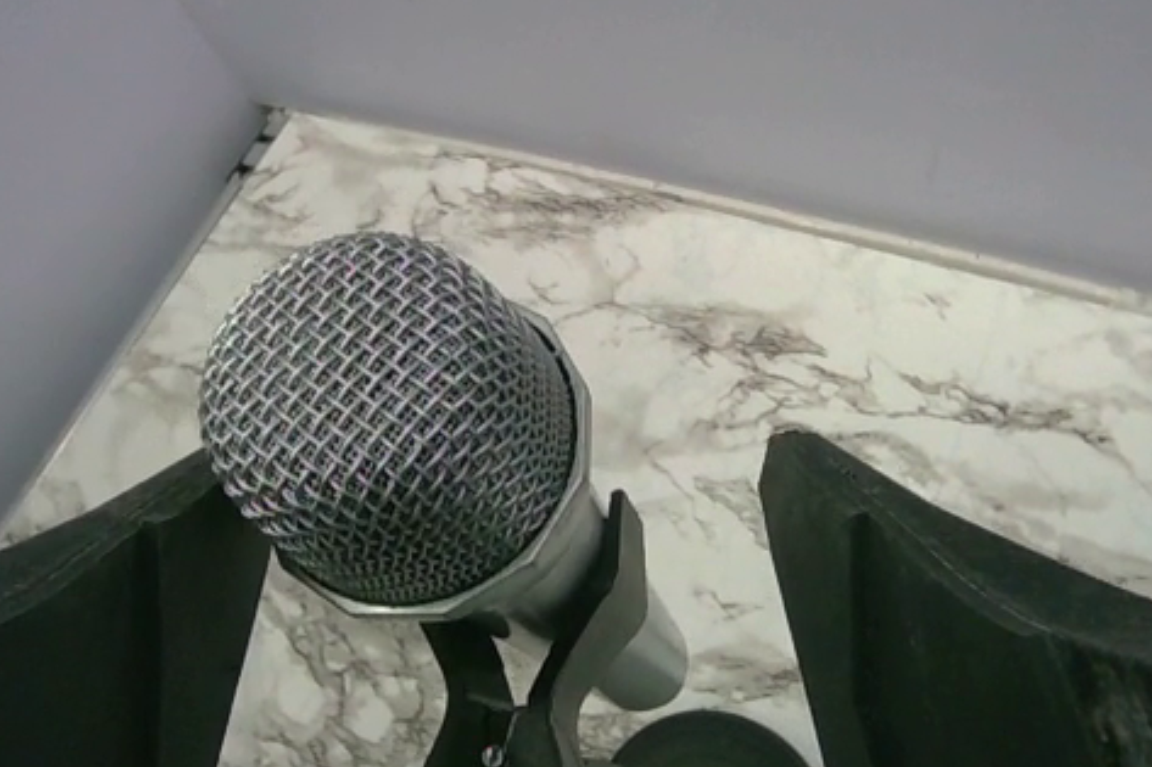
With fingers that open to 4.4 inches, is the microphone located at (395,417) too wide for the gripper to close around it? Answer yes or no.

no

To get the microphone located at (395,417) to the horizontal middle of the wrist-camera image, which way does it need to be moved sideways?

right

